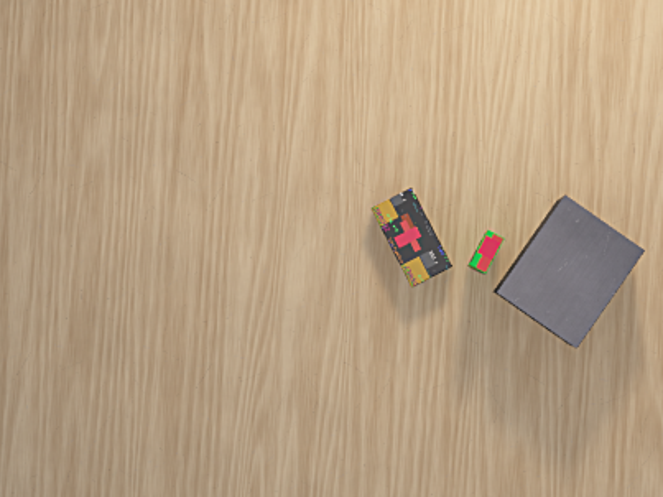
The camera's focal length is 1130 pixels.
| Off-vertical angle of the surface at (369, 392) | 90° |
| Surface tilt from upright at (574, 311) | 90° |
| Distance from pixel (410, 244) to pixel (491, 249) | 81 millimeters |
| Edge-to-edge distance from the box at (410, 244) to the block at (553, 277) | 41 millimeters |
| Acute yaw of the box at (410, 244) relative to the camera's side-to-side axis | 63° |
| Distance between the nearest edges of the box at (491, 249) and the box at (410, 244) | 13 millimeters |
